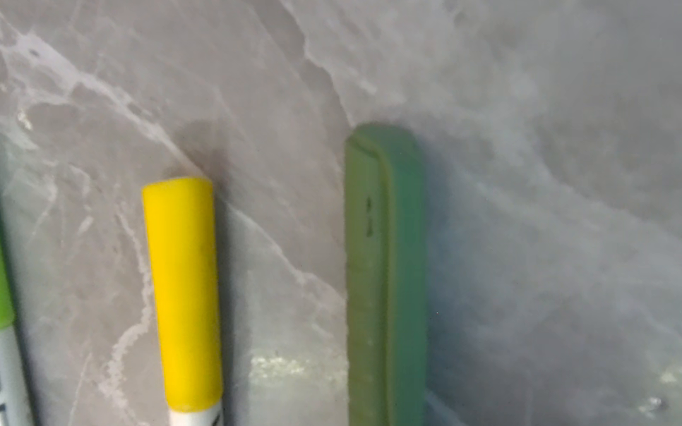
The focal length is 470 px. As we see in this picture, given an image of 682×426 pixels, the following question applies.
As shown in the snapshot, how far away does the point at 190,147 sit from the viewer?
10.0 centimetres

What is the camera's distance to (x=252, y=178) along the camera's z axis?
0.096 metres

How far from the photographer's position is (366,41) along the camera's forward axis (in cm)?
8.6

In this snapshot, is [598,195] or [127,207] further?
[127,207]

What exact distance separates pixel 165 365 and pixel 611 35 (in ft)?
0.314

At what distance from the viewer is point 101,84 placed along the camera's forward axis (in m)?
0.105

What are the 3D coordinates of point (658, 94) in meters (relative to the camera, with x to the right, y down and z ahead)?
(0.050, -0.017, 0.072)

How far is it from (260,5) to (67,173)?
5.5cm

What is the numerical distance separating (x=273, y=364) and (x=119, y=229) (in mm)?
43

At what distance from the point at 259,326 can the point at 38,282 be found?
0.056m

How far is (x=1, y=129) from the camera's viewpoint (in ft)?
0.377

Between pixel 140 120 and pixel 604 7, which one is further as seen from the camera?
pixel 140 120

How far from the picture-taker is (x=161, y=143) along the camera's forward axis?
0.334ft

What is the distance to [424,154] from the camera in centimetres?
8.4

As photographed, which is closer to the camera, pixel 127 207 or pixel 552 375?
pixel 552 375

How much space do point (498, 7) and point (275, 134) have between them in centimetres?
4.4

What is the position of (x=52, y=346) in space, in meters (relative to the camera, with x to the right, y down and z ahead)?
(-0.068, 0.030, 0.117)

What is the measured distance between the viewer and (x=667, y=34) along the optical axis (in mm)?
71

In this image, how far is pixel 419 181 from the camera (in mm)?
79

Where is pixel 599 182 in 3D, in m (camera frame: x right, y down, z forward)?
(0.043, -0.005, 0.075)

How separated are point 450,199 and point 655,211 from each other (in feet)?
0.109
